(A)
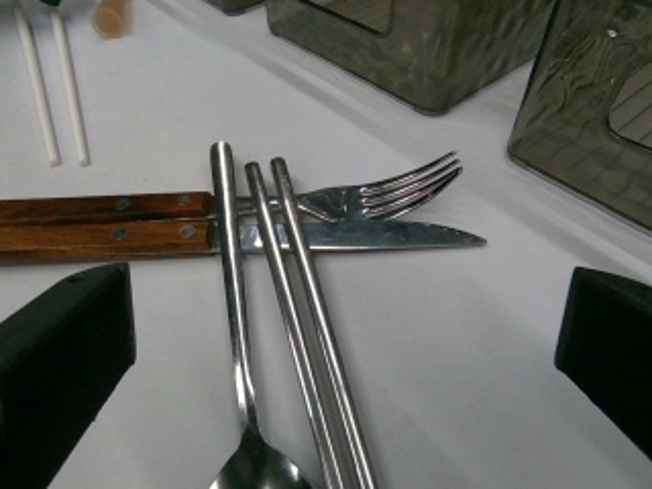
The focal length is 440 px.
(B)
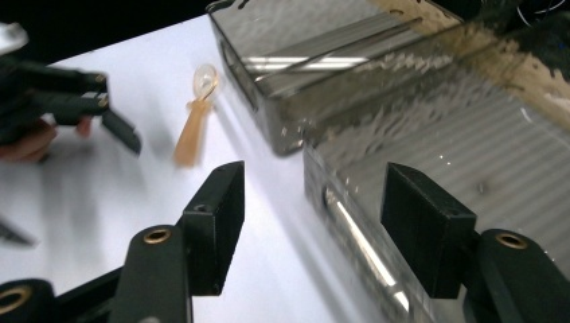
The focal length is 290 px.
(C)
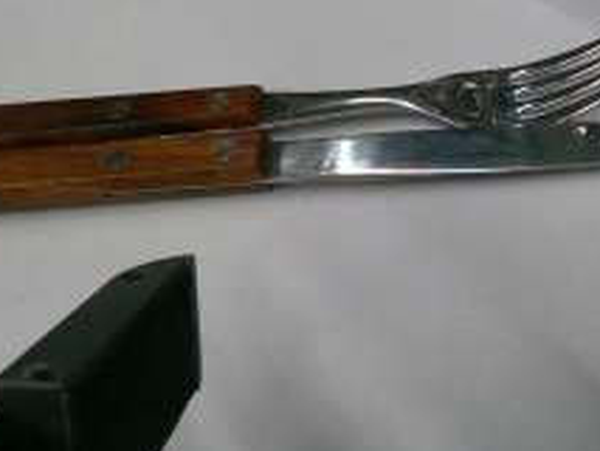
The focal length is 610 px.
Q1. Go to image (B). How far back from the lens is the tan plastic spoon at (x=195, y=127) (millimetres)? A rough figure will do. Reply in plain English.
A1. Its depth is about 285 mm.

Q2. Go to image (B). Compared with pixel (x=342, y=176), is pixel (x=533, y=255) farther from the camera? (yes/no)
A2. No.

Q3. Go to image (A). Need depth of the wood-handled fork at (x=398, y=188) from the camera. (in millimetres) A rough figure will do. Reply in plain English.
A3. That's 189 mm.

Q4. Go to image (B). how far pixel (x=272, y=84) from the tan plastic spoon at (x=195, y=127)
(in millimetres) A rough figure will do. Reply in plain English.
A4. They're about 98 mm apart.

